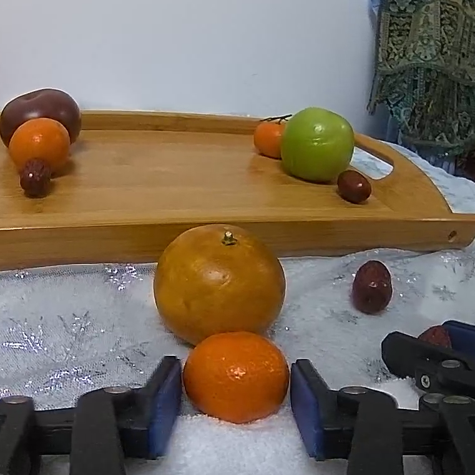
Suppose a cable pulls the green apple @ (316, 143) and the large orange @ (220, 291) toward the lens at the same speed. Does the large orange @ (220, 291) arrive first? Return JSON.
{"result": "yes"}

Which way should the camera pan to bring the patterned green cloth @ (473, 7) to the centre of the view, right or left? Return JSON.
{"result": "right"}

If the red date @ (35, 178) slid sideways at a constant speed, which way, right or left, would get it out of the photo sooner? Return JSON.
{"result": "left"}

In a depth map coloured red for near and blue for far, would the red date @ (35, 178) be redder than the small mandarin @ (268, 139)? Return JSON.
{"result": "yes"}

